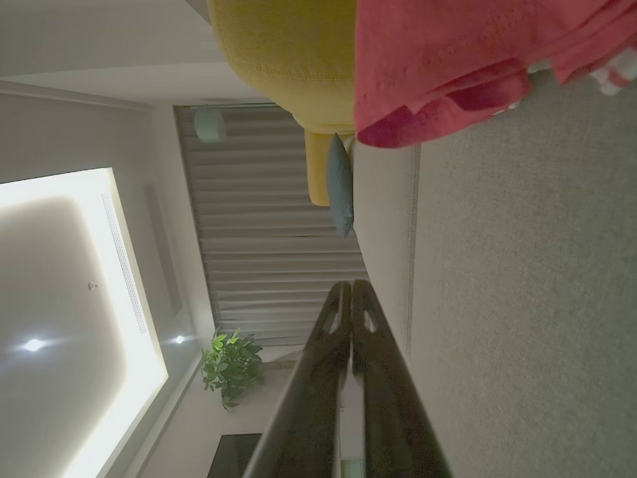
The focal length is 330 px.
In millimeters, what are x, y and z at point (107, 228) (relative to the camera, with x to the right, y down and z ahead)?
(-1859, -90, 3051)

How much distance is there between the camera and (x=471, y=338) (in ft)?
0.79

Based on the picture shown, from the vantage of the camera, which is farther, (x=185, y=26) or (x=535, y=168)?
(x=185, y=26)

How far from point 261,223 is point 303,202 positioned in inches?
22.58

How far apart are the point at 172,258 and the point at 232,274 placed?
72.1 centimetres

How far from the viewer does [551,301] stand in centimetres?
15.5

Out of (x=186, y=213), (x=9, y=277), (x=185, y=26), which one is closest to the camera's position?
(x=185, y=26)

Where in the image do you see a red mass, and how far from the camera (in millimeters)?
(455, 60), 130 millimeters

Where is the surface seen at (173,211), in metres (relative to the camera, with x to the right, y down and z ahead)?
(-1.670, -0.310, 3.983)

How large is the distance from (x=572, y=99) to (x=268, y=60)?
47.4 cm

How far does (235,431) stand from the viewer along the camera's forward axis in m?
3.10

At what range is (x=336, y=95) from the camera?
1.889ft

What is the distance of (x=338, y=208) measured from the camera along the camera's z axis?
187.4 centimetres

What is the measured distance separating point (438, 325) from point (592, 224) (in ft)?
0.67

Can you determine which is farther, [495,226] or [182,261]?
[182,261]

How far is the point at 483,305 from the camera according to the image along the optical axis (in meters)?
0.22

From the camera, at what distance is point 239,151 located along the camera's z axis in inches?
150.07

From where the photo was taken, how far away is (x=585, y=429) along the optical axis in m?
0.13
